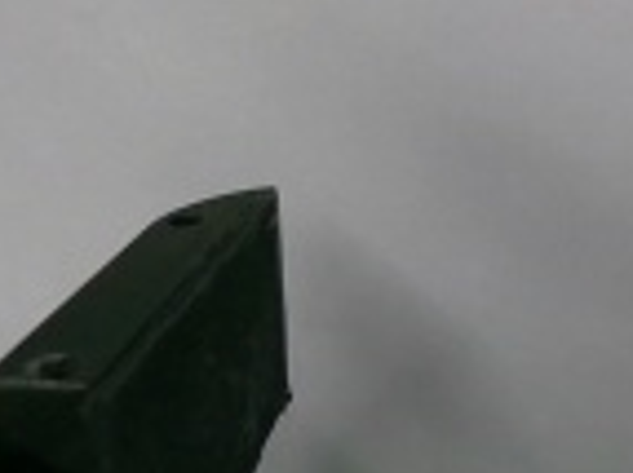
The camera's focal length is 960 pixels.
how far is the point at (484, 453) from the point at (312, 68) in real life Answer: 2 in
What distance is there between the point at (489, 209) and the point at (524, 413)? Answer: 1 in
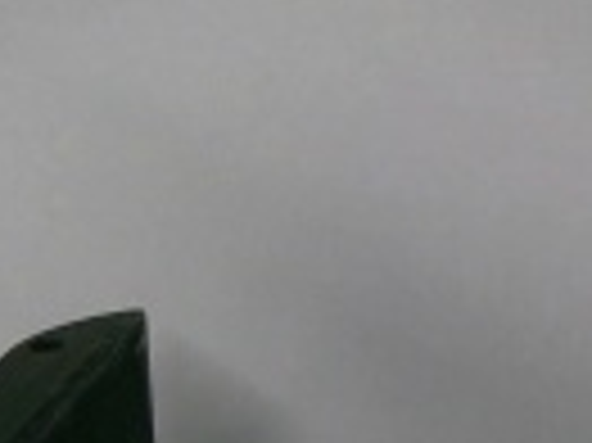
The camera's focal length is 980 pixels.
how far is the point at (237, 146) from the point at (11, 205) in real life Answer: 1 in
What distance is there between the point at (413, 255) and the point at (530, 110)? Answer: 1 in
